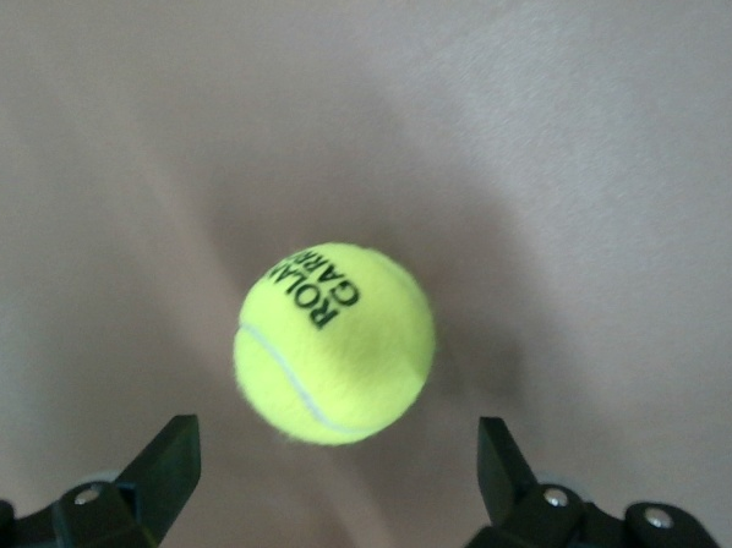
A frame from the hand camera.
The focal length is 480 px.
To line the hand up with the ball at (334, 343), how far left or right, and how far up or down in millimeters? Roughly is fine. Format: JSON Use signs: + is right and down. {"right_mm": -1, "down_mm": -38}
